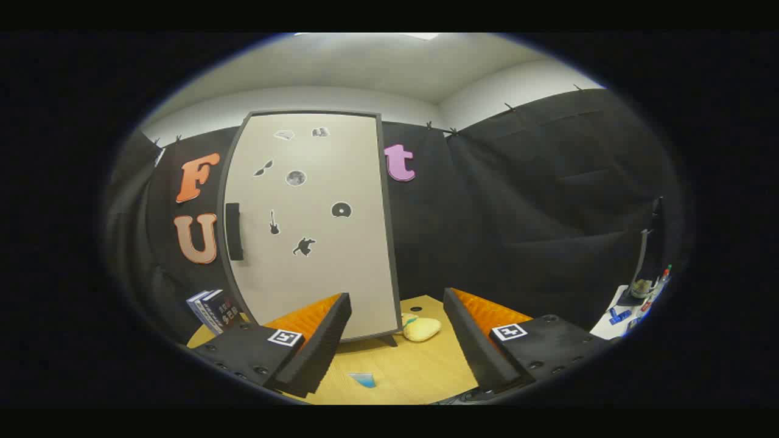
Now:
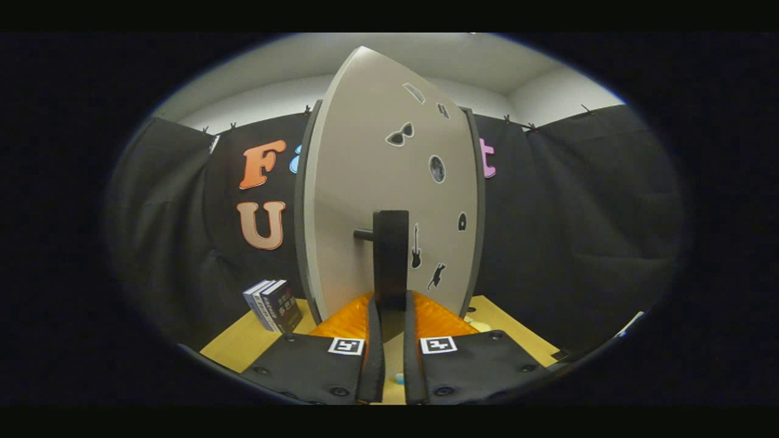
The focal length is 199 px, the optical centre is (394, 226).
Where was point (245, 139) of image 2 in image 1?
[185, 152]
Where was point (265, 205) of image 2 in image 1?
[199, 218]
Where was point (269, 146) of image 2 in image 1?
[205, 159]
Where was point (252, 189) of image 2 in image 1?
[187, 202]
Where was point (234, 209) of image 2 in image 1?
[171, 223]
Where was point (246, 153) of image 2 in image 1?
[184, 166]
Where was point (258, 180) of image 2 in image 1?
[193, 193]
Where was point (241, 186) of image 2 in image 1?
[177, 200]
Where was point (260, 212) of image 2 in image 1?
[195, 225]
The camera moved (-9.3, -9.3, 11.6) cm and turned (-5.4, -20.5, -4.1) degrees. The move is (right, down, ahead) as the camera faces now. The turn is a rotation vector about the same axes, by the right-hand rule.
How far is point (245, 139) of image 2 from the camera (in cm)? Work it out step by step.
Same point in image 1: (185, 152)
Lens distortion: too large to triangulate
Depth by eye ≈ 83.7 cm
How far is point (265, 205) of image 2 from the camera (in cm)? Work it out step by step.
Same point in image 1: (199, 218)
Lens distortion: too large to triangulate
Depth by eye ≈ 86.4 cm
